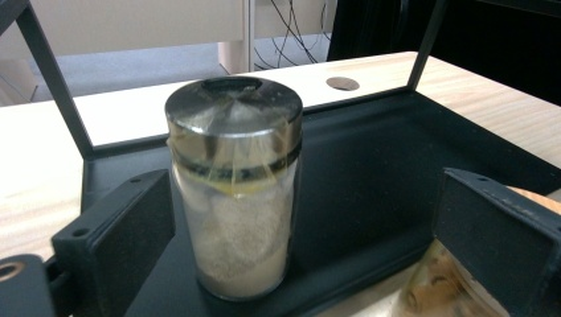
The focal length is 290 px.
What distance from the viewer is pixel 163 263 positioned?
19.4 cm

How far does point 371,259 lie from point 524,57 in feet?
2.434

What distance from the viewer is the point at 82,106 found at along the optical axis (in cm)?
37.5

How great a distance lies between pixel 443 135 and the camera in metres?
0.354

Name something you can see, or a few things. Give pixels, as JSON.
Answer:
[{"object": "glass shaker jar", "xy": [234, 192]}]

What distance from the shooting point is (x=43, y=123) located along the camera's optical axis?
337mm

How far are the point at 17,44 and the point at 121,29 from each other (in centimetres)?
40.3

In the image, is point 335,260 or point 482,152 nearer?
point 335,260

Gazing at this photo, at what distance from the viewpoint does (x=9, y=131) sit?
0.321 metres

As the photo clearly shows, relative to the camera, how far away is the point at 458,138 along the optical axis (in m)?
0.351

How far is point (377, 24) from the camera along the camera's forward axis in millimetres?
1127

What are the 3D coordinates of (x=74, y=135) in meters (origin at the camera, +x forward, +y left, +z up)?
(0.267, 0.193, 0.022)

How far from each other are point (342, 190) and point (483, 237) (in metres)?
0.184

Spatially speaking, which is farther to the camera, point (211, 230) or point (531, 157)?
point (531, 157)

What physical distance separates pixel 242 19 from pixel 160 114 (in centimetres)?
137.2

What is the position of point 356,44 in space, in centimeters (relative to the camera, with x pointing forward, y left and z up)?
(119.5, -31.7, 47.9)

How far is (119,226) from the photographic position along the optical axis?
0.246 feet

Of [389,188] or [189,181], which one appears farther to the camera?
[389,188]
